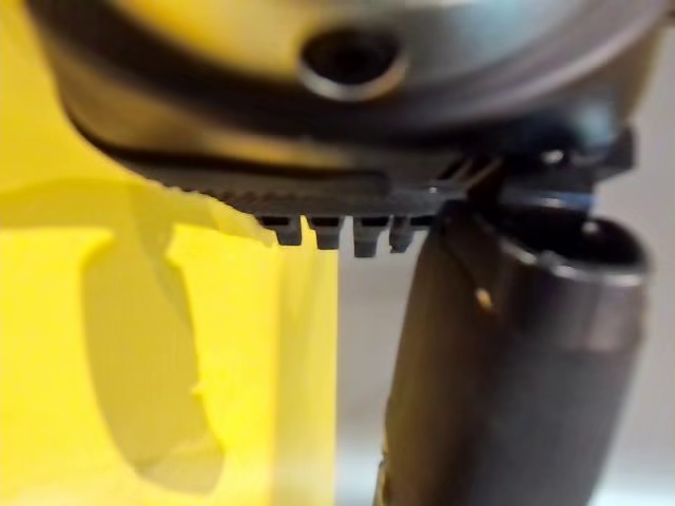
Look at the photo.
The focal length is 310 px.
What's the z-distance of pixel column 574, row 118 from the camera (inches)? 1.8
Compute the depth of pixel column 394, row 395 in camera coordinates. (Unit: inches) 2.7
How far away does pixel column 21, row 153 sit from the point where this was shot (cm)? 6.1
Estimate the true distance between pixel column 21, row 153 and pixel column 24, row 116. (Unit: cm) 0.8
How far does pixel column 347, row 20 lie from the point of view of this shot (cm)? 3.6
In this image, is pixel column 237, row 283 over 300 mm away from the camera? no
